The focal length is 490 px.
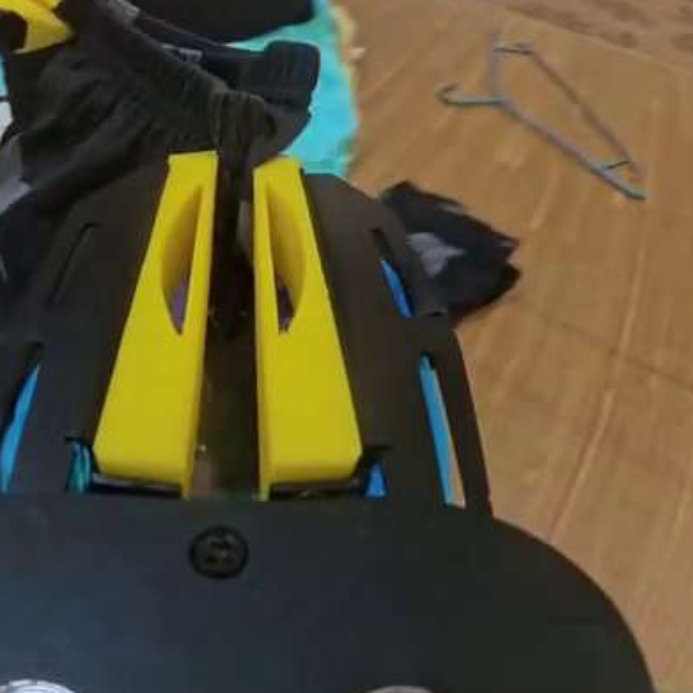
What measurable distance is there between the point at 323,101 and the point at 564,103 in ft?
1.345

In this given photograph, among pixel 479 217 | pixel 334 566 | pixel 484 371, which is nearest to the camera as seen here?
pixel 334 566

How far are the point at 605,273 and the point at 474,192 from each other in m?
0.184

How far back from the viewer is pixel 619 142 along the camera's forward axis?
26.33 inches

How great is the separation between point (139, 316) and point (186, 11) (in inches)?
27.99

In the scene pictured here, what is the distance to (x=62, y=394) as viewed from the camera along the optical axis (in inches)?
2.55

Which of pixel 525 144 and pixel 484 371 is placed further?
pixel 525 144

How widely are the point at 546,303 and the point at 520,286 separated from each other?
3.4cm

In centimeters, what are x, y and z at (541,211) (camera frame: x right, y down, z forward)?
(24.1, -14.5, 58.2)

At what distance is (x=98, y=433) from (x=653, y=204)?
0.723 m

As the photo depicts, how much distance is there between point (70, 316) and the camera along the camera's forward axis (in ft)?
0.234

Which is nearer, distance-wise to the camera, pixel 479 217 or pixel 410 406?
pixel 410 406

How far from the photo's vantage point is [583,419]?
1.483ft

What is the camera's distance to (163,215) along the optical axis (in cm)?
8.7

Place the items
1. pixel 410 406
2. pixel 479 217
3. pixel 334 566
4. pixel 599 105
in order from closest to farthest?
pixel 334 566
pixel 410 406
pixel 479 217
pixel 599 105

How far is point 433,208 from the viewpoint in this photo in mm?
532

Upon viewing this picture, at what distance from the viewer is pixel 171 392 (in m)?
0.070

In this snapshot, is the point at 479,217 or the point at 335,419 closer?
the point at 335,419

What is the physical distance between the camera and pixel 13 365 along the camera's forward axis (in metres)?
0.065

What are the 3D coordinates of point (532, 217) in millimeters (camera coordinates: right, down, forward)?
(227, -138, 578)

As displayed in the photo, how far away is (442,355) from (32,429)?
0.062 metres

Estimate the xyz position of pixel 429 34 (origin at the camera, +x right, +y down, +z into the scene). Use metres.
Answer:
(0.188, -0.565, 0.822)

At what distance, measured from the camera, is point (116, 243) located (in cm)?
8.1
